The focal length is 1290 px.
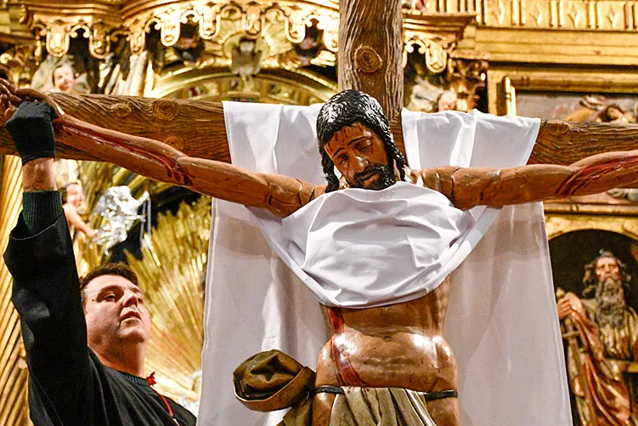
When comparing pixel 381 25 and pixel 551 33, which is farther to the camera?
pixel 551 33

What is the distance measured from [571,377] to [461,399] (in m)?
4.39

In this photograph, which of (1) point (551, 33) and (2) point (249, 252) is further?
(1) point (551, 33)

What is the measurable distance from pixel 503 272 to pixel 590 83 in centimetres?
529

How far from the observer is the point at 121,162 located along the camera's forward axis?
3445 millimetres

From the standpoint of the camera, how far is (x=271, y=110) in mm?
3723

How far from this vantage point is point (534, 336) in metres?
3.58

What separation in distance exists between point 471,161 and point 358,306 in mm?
744

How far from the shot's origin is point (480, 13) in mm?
8773

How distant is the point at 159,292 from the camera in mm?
7956

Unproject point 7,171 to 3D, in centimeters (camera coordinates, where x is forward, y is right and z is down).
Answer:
(806, -194, -26)

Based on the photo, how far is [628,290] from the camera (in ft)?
26.7

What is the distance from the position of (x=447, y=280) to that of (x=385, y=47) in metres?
0.87

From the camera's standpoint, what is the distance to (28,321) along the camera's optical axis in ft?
10.3

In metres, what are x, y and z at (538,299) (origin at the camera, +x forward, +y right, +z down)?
(3.61, 0.61, 0.24)

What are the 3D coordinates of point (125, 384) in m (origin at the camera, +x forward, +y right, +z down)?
(3.66, -0.55, 0.49)

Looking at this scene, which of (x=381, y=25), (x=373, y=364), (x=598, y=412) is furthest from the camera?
(x=598, y=412)

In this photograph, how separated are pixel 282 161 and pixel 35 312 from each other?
900 mm

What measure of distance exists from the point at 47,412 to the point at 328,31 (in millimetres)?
4618

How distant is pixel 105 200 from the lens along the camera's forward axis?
24.6ft

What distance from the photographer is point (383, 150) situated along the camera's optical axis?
135 inches

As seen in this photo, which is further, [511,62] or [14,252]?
[511,62]

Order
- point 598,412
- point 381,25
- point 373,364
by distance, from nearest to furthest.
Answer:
point 373,364 → point 381,25 → point 598,412
